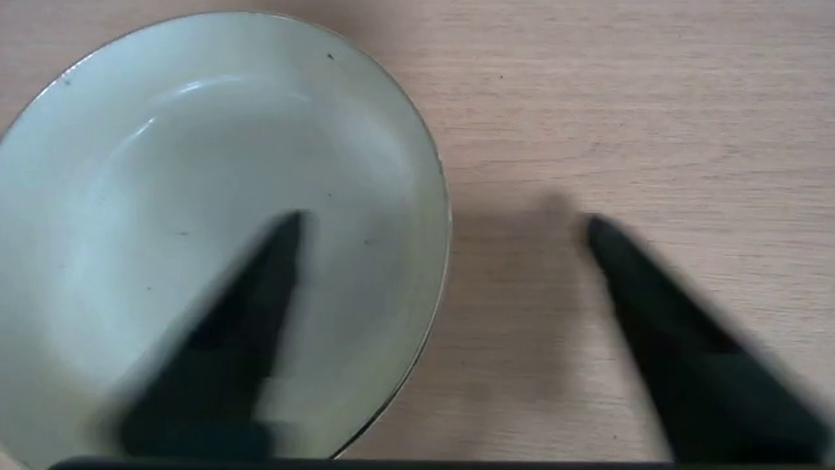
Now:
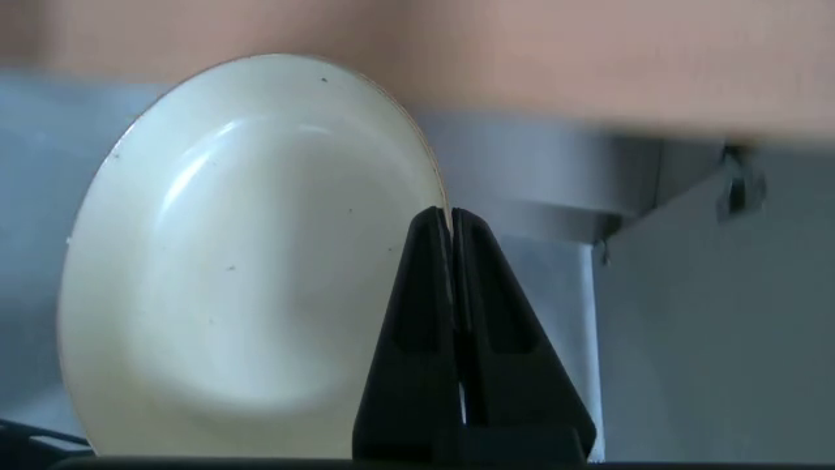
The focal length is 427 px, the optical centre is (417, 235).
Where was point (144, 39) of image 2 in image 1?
out of view
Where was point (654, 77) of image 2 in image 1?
out of view
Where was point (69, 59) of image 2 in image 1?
out of view
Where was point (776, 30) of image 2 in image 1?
out of view
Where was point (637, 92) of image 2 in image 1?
out of view
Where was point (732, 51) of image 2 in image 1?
out of view
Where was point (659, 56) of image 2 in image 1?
out of view
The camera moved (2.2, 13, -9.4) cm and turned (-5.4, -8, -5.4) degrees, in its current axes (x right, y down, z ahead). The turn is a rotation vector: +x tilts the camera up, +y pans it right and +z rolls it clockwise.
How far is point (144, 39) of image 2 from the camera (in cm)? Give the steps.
In image 1: out of view, so can't triangulate
Depth ≈ 24.6 cm
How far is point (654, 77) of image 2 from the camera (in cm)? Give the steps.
In image 1: out of view, so can't triangulate
Depth ≈ 17.9 cm
